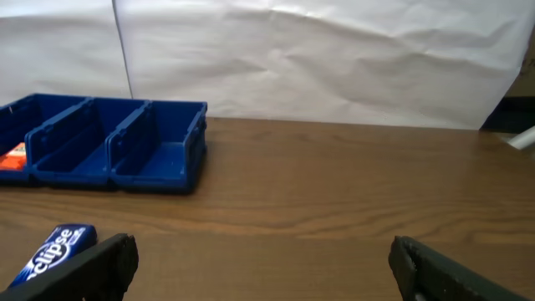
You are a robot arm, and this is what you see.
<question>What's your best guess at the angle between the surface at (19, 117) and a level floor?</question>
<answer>88°</answer>
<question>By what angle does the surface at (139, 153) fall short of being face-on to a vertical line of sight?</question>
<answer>88°</answer>
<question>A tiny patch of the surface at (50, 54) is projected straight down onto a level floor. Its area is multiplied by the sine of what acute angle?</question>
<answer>3°</answer>
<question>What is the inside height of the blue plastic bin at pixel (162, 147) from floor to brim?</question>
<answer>0.08 m</answer>
